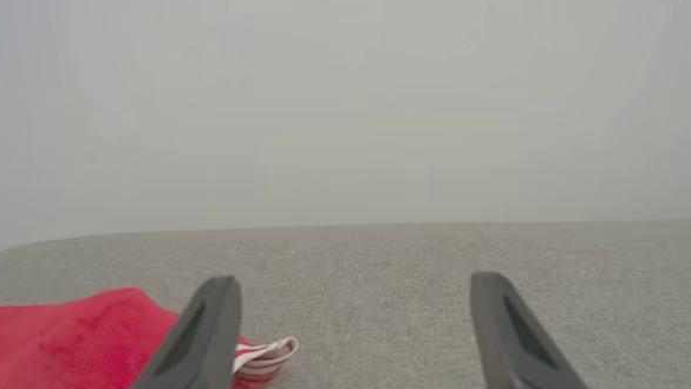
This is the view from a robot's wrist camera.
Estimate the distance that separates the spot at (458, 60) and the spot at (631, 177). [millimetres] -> 227 mm
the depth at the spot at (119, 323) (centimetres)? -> 25.5 cm
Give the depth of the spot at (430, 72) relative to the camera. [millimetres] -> 540 mm
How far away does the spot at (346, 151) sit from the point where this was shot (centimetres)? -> 57.2 cm
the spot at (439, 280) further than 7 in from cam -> Yep
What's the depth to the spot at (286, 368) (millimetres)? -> 301 mm
